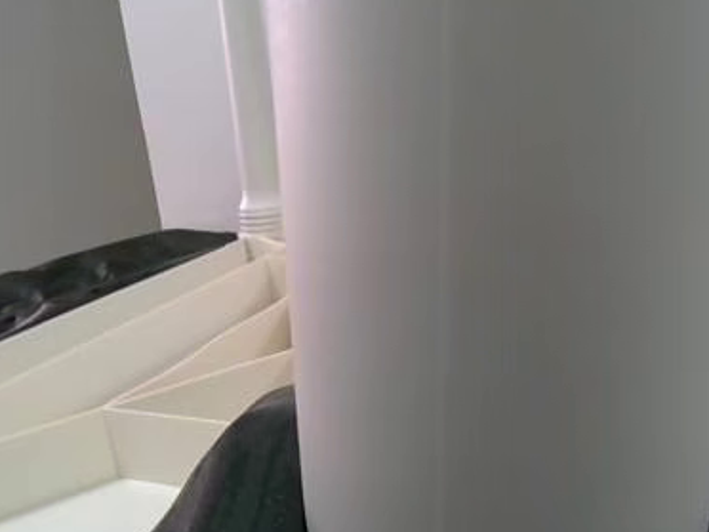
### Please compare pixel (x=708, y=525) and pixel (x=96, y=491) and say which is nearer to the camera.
Pixel (x=708, y=525).

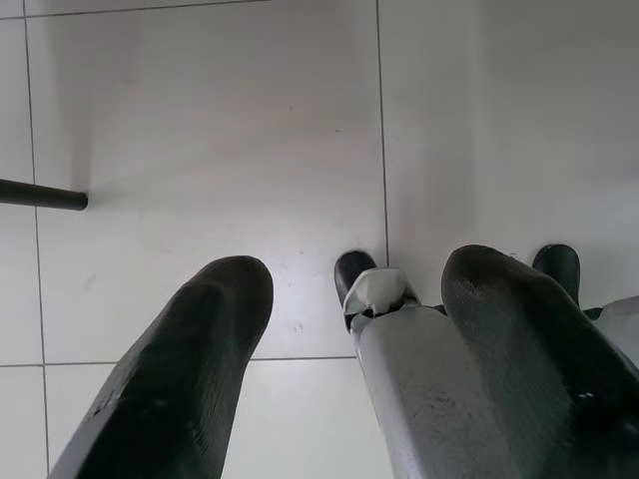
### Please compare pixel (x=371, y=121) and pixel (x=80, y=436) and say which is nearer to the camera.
Pixel (x=80, y=436).

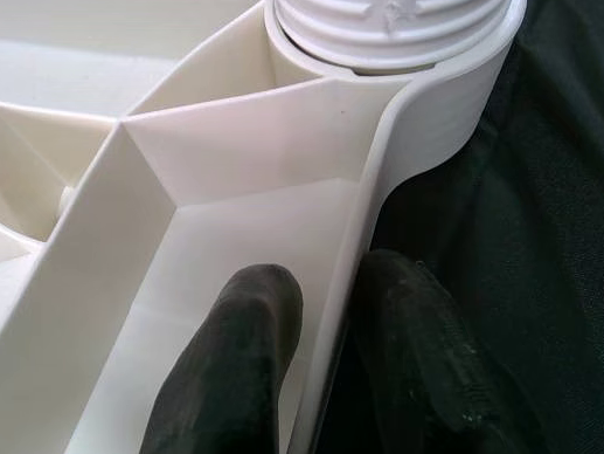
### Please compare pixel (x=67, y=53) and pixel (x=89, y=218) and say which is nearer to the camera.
Pixel (x=89, y=218).

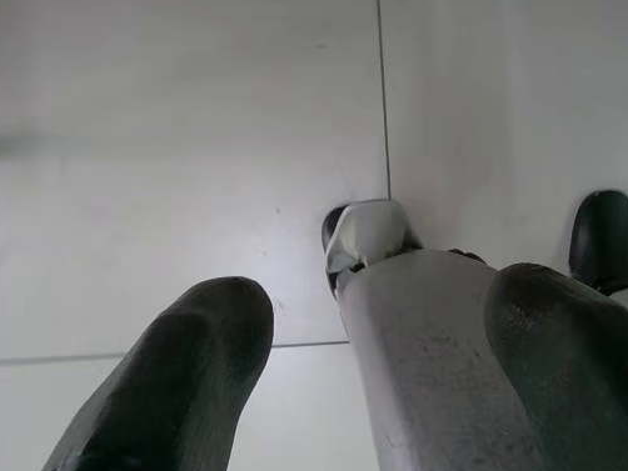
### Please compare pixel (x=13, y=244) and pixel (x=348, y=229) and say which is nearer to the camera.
Pixel (x=348, y=229).

